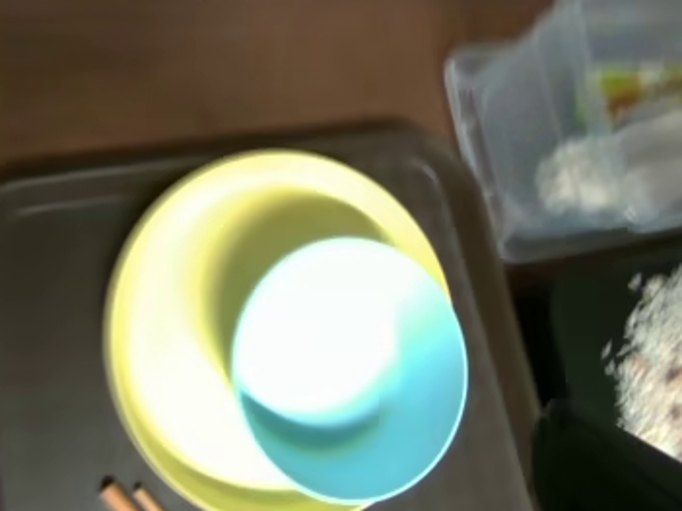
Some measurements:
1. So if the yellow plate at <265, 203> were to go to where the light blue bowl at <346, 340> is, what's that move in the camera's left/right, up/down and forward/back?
right: 4.4 centimetres / down: 7.5 centimetres / back: 0.2 centimetres
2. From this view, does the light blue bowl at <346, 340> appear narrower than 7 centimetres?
no
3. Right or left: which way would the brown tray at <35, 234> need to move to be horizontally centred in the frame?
right
